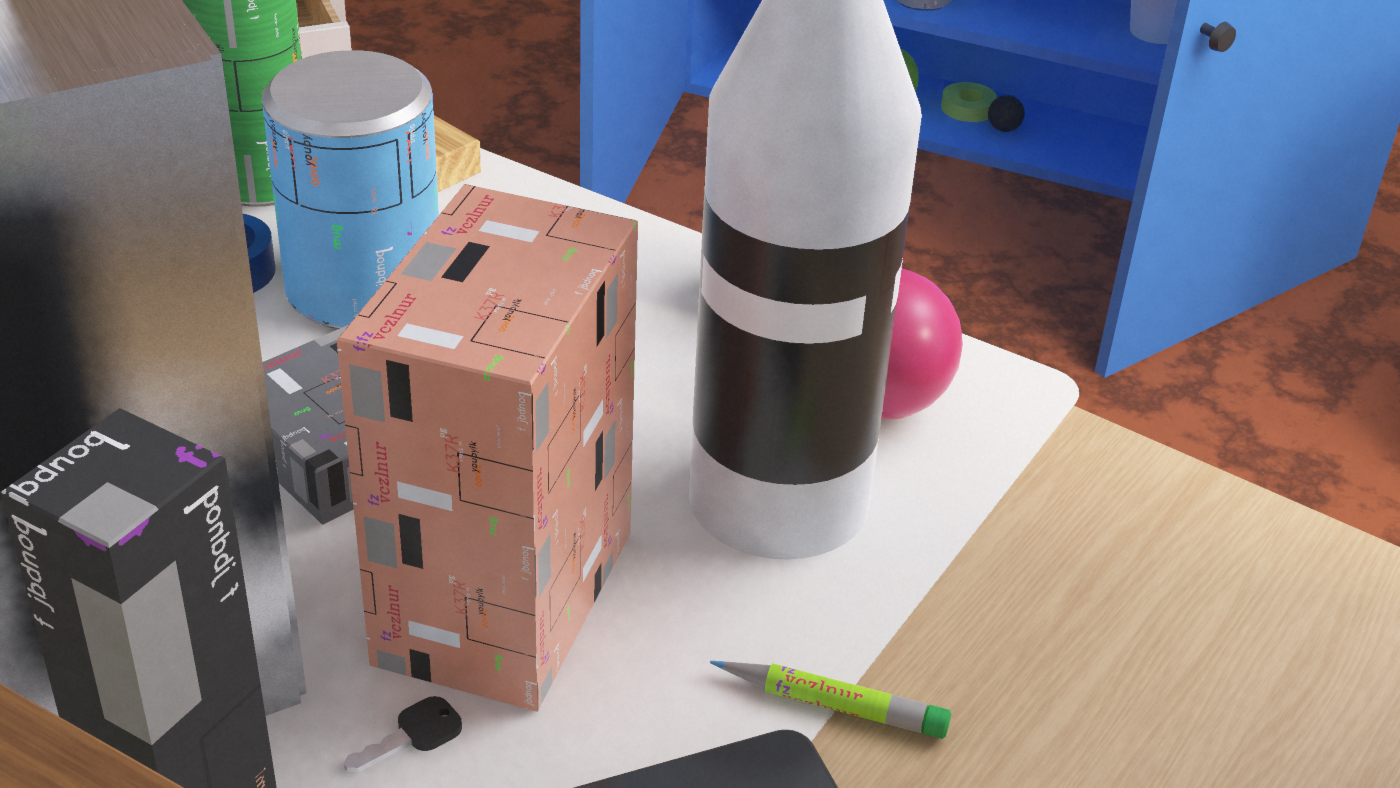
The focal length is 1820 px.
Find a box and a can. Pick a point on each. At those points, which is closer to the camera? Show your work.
Box: pixel (492, 440), depth ≈ 59.0 cm
Can: pixel (348, 175), depth ≈ 78.6 cm
Compare the depths: 59.0 < 78.6
Closer to the camera: box
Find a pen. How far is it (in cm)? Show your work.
Position in the image: (843, 697)
Edge pixels: (710, 661), (948, 725)
Span in pixels = √((948 − 710)² + (725 − 661)²) = 246 px
Physical span ≈ 9.1 cm
Distance = focal length × physical span / span in pixels = 1820 × 9.1 / 246 = 67.3 cm
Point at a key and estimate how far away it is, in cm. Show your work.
Position in the image: (412, 731)
Edge pixels: (344, 766), (454, 711)
Span in pixels = √((454 − 344)² + (766 − 711)²) = 123 px
Physical span ≈ 4.5 cm
Distance = focal length × physical span / span in pixels = 1820 × 4.5 / 123 = 66.6 cm
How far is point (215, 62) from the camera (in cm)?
50.7
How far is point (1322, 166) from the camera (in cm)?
193.7
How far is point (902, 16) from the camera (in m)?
2.163
